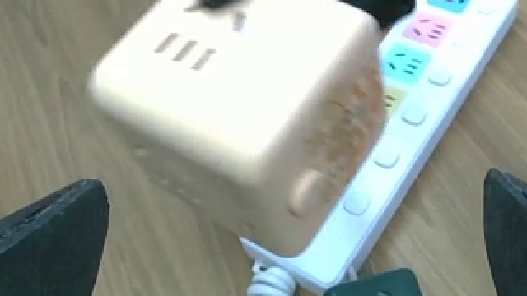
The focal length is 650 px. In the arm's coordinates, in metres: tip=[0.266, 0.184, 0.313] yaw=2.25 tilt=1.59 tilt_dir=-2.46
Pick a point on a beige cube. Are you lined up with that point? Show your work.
Beige cube: at (249, 107)
Where the gripper would land, going straight down: (301, 224)
Gap right in the picture ≈ -0.009 m
Gap up in the picture ≈ 0.016 m
Picture right, in the arm's axes = (cos(yaw), sin(yaw)) = (cos(2.25), sin(2.25)) = (-0.628, 0.778)
Picture up, in the arm's axes = (-sin(yaw), cos(yaw)) = (-0.778, -0.628)
Move = gap right × picture right + gap up × picture up = -0.009 × (-0.628, 0.778) + 0.016 × (-0.778, -0.628) = (-0.007, -0.017) m
Goal = tip + move = (0.266, 0.184) + (-0.007, -0.017) = (0.259, 0.167) m
Length of the move = √((-0.007)² + (-0.017)²) = 0.018 m
Lined up (within 0.02 m)? 0.018 < 0.02, so yes
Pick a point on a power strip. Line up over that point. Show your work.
Power strip: at (435, 51)
Where the gripper would land, going straight down: (301, 224)
Gap right in the picture ≈ 0.075 m
Gap up in the picture ≈ 0.286 m
Picture right, in the arm's axes = (cos(yaw), sin(yaw)) = (cos(2.25), sin(2.25)) = (-0.628, 0.778)
Picture up, in the arm's axes = (-sin(yaw), cos(yaw)) = (-0.778, -0.628)
Move = gap right × picture right + gap up × picture up = 0.075 × (-0.628, 0.778) + 0.286 × (-0.778, -0.628) = (-0.270, -0.121) m
Goal = tip + move = (0.266, 0.184) + (-0.270, -0.121) = (-0.004, 0.063) m
Length of the move = √((-0.270)² + (-0.121)²) = 0.296 m
Lined up to begin with (within 0.02 m)? 0.296 ≥ 0.02, so no
